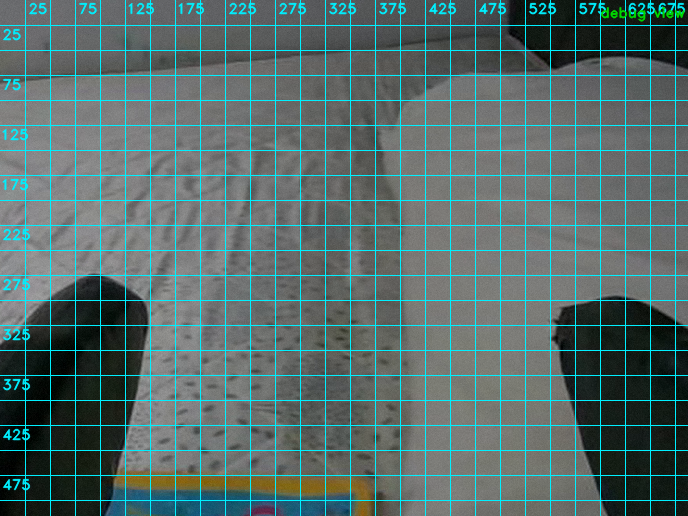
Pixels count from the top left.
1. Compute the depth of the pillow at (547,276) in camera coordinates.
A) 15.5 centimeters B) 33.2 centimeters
B)
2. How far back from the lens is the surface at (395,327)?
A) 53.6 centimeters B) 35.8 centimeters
A)
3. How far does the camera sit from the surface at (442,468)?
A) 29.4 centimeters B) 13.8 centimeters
A)
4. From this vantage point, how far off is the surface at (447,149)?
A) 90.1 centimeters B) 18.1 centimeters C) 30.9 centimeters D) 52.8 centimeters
D)
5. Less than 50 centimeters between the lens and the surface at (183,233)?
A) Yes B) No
B)
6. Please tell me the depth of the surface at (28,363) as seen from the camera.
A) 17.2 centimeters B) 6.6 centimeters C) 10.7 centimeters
B)
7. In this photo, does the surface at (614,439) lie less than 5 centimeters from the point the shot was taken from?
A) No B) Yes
A)
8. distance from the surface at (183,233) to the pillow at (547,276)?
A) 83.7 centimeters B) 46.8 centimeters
B)
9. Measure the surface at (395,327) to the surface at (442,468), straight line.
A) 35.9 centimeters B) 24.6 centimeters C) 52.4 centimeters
B)
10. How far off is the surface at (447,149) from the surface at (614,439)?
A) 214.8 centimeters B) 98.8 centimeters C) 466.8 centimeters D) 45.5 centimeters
D)
